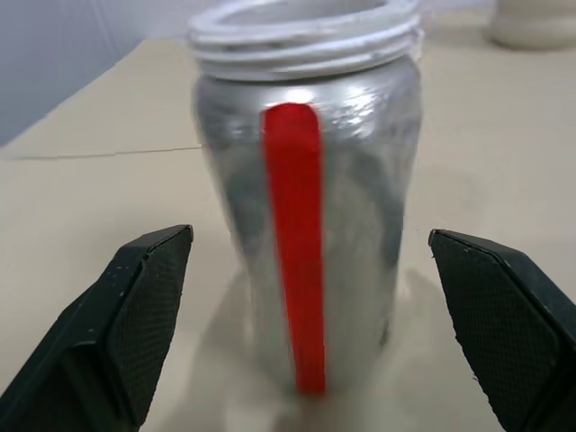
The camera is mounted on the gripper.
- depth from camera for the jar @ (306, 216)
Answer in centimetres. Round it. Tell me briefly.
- Somewhere near 7 cm.
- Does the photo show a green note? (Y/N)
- N
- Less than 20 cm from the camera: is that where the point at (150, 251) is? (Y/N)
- Y
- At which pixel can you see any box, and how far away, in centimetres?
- I can't tell, because I don't see any box.
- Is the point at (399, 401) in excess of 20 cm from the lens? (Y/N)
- N
